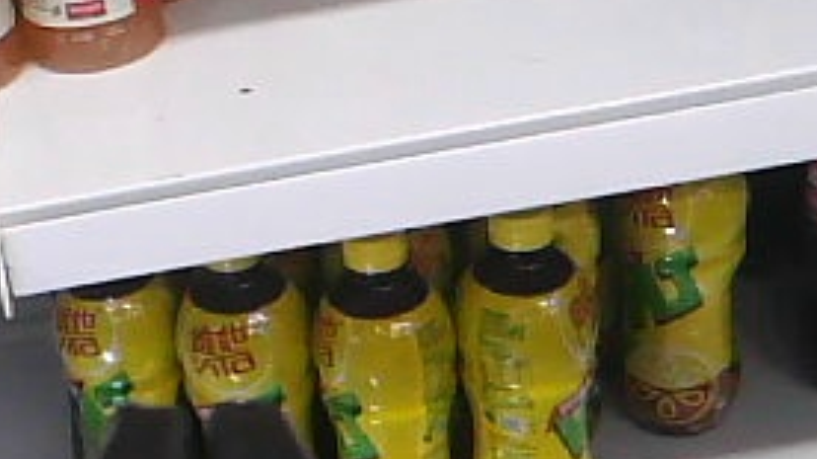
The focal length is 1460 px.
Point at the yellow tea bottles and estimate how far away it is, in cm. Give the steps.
Location: (439, 386)
Edge pixels: (327, 419), (454, 411)
Apparent size = sqrt((454 - 327)**2 + (419 - 411)**2) = 127 px
Actual size ~ 6.1 cm
Distance = focal length * actual size / apparent size = 1460 * 6.1 / 127 = 70.1 cm
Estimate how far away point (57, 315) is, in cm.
74.5
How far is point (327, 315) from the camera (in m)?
0.691
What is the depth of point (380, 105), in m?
0.590
